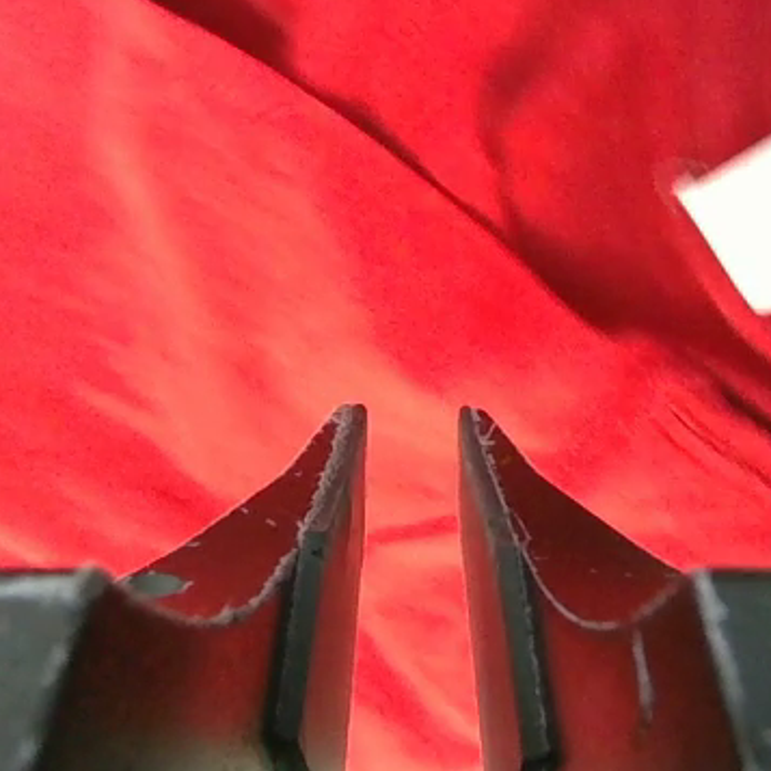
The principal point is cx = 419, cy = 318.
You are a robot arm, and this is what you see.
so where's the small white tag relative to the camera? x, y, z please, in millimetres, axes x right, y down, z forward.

(62, -20, 153)

